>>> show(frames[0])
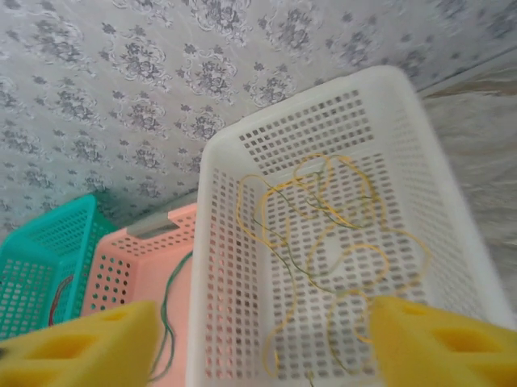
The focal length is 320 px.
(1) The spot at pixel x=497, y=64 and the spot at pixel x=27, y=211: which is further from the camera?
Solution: The spot at pixel x=27, y=211
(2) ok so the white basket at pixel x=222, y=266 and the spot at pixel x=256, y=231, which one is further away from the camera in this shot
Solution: The spot at pixel x=256, y=231
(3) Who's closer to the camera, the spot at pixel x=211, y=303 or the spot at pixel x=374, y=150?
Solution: The spot at pixel x=211, y=303
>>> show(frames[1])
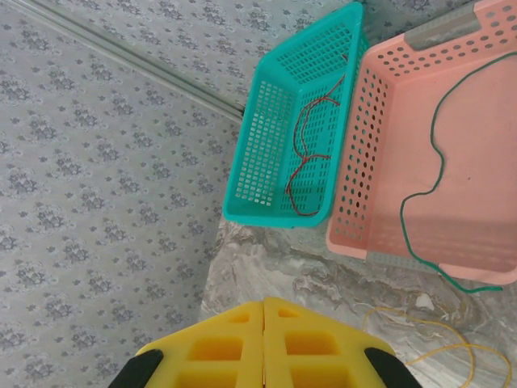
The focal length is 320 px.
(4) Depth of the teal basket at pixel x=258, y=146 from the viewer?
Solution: Roughly 63.8 cm
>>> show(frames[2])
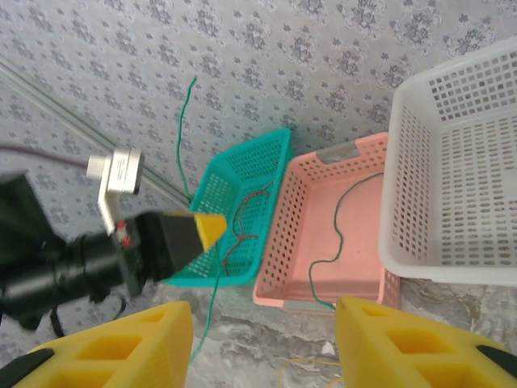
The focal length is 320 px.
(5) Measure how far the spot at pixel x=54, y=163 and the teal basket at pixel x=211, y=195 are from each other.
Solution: Roughly 40.0 cm
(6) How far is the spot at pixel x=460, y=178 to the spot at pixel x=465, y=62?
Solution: Roughly 17.4 cm
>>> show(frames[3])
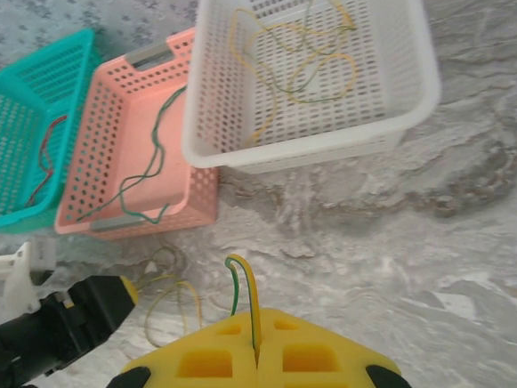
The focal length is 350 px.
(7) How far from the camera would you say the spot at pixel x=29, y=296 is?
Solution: Roughly 31.6 cm
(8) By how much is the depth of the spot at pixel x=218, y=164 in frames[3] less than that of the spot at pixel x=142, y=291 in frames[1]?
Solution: 38.9 cm
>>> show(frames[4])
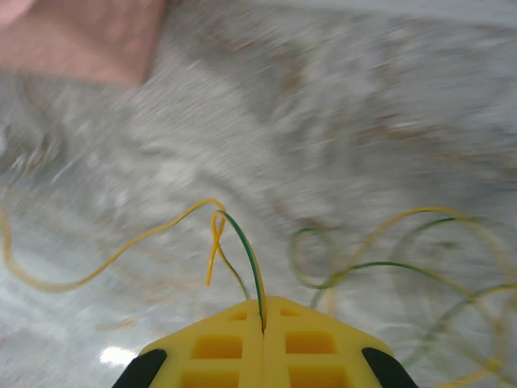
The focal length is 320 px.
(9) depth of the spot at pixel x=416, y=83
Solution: Roughly 16.2 cm
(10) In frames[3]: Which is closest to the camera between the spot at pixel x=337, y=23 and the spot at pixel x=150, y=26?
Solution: The spot at pixel x=337, y=23
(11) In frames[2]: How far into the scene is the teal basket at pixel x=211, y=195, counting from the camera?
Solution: Roughly 78.6 cm
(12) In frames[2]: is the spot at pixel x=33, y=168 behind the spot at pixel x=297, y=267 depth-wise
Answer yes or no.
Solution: Yes
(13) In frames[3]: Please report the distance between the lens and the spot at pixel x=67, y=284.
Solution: Roughly 51.7 cm
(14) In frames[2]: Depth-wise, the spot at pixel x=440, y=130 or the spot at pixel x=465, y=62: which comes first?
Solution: The spot at pixel x=465, y=62
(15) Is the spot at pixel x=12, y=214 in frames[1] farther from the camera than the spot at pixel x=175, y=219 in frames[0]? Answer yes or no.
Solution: Yes
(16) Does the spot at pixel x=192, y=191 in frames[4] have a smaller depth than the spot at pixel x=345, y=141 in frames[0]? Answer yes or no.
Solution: Yes
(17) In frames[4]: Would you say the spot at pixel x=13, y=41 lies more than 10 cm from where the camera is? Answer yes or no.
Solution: Yes
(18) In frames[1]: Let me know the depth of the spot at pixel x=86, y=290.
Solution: Roughly 67.5 cm
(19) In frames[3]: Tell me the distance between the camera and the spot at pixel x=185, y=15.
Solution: Roughly 61.4 cm
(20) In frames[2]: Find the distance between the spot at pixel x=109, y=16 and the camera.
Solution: Roughly 57.9 cm
